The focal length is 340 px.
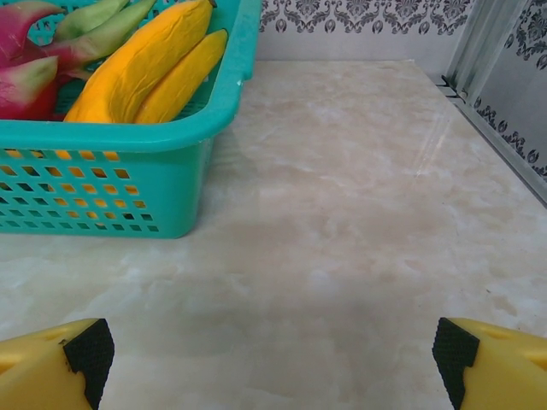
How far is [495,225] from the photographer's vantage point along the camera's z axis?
0.798 feet

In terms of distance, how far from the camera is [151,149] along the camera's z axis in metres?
0.12

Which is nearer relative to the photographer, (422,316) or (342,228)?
(422,316)

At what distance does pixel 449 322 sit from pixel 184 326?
138 millimetres

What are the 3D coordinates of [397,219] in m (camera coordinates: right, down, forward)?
(0.089, 0.008, 0.244)

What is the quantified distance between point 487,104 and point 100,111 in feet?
1.45

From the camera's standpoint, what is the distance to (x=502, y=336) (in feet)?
0.25

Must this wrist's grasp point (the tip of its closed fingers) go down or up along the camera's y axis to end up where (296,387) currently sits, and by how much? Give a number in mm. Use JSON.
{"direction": "down", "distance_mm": 52}

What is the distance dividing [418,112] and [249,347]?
298mm

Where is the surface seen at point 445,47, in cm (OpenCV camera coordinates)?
(22.5, -21.1, 43.5)

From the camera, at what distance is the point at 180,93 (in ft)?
0.92

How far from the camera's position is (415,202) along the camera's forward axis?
0.26 meters

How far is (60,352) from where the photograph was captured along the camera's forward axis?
0.07m

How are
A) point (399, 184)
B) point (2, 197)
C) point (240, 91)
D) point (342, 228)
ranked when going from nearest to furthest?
point (240, 91)
point (2, 197)
point (342, 228)
point (399, 184)

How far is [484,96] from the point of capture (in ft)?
1.41

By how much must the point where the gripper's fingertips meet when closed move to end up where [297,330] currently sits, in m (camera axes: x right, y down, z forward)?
(0.013, 0.031, 0.090)

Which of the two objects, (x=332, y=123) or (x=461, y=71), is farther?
(x=461, y=71)

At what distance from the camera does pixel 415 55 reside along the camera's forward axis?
17.27 inches

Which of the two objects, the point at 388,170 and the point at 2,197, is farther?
the point at 388,170

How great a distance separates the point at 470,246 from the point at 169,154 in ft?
0.67

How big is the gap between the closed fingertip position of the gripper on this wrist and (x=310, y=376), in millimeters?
90

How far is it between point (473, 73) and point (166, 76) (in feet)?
1.27

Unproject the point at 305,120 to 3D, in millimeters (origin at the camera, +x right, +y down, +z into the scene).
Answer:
(31, -87, 332)

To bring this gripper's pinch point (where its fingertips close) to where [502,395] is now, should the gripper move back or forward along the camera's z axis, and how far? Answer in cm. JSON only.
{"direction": "back", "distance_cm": 2.5}

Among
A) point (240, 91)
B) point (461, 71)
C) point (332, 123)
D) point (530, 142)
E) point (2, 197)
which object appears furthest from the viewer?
point (461, 71)

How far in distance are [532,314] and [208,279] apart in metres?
0.19

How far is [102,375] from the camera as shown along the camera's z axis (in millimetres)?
89
